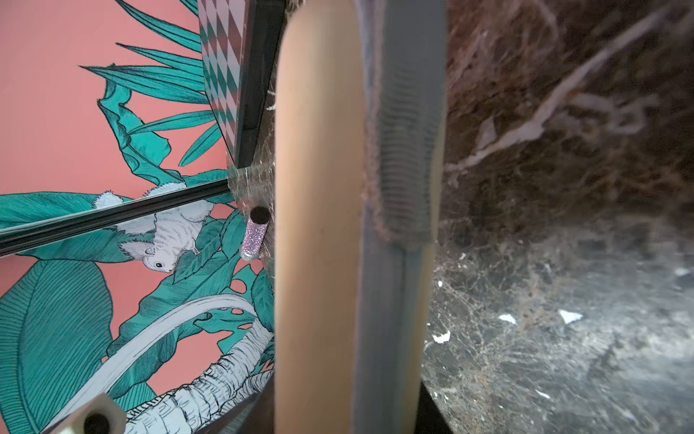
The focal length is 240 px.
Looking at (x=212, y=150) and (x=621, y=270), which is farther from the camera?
(x=212, y=150)

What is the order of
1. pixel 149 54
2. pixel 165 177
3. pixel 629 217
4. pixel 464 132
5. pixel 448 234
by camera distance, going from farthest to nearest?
pixel 165 177, pixel 149 54, pixel 448 234, pixel 464 132, pixel 629 217

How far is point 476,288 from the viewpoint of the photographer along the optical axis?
14.1cm

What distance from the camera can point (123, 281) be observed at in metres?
0.586

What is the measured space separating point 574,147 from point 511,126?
2.3 cm

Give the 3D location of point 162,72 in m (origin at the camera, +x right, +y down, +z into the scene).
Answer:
(-0.315, -0.244, 0.423)

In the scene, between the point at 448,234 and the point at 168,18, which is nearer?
the point at 448,234

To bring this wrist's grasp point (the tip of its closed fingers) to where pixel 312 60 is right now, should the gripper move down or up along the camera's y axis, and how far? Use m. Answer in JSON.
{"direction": "up", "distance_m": 0.082}

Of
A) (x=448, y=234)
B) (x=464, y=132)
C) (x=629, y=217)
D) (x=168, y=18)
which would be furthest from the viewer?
(x=168, y=18)

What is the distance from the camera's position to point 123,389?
51.5 centimetres

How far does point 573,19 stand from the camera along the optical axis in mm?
79

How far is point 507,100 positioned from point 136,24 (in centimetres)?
50.3

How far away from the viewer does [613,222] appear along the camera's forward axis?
0.087m

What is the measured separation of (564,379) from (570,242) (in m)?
0.068

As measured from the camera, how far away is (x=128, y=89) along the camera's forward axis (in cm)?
42.0

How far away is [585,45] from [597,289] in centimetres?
8.3

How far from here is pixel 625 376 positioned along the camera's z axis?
97mm

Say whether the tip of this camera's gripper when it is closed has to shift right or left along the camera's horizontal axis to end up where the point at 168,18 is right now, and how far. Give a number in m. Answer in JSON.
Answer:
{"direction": "left", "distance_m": 0.269}

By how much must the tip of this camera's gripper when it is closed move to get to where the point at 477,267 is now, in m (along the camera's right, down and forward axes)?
(0.071, -0.028, 0.043)

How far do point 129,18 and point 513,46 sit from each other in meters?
0.494

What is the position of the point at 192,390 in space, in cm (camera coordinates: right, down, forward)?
(-34.5, 35.7, 55.7)

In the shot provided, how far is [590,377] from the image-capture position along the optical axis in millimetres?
108

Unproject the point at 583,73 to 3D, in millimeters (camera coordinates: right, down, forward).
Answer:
(80, -46, 81)

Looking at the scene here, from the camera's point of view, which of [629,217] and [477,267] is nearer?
[629,217]

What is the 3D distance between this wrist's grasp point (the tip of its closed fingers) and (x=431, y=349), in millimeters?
127

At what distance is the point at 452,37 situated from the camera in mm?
110

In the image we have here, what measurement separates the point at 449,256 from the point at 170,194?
0.771 metres
